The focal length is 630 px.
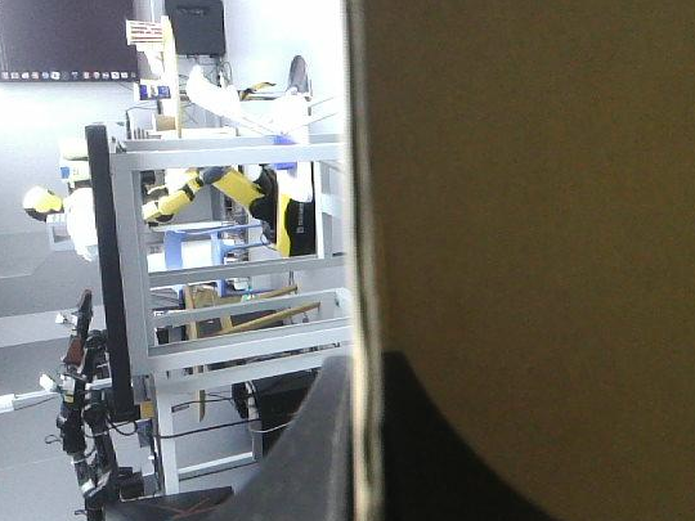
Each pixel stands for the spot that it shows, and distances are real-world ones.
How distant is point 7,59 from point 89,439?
3993 millimetres

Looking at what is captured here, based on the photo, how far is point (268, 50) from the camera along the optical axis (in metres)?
4.143

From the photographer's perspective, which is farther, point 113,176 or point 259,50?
point 259,50

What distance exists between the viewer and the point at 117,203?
1648 mm

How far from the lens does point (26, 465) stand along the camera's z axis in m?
3.538

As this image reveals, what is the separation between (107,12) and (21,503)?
3472 millimetres

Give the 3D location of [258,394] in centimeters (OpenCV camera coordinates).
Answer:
(-32.8, 49.2, 237.4)

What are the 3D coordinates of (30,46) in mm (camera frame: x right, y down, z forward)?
(-2295, -1553, 4641)

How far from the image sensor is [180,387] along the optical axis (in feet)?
6.719

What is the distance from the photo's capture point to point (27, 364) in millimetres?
4575

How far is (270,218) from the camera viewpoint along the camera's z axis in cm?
367.5

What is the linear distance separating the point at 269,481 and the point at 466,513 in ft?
0.079

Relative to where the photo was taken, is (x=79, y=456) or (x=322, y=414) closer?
(x=322, y=414)

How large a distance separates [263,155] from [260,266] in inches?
49.00

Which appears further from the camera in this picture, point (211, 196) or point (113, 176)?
point (211, 196)

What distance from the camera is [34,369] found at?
176.95 inches

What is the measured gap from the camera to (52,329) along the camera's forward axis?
4925mm

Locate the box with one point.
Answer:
[570, 151]
